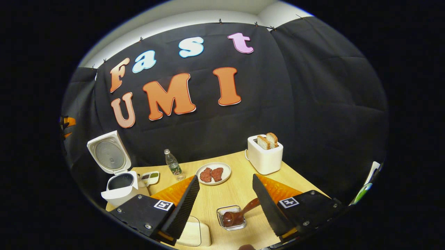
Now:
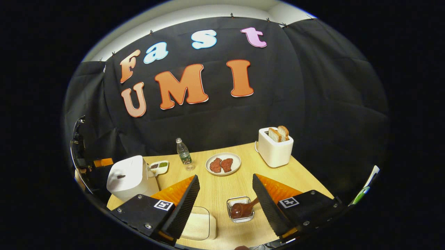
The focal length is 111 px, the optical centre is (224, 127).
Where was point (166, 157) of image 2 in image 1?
[156, 168]
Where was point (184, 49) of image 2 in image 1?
[171, 57]
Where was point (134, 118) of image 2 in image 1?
[124, 129]
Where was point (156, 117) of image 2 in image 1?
[145, 128]
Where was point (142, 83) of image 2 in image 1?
[130, 93]
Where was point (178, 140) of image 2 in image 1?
[167, 151]
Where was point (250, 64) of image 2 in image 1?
[237, 71]
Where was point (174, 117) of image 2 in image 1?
[163, 128]
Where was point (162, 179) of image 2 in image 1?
[154, 189]
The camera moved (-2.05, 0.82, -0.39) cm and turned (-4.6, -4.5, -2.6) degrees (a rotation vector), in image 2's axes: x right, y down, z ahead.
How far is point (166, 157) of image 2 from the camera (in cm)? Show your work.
Same point in image 1: (156, 168)
Lens distortion: too large to triangulate
Estimated depth: about 73.5 cm
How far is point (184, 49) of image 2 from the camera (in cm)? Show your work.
Same point in image 1: (171, 57)
Lens distortion: too large to triangulate
Estimated depth: about 54.7 cm
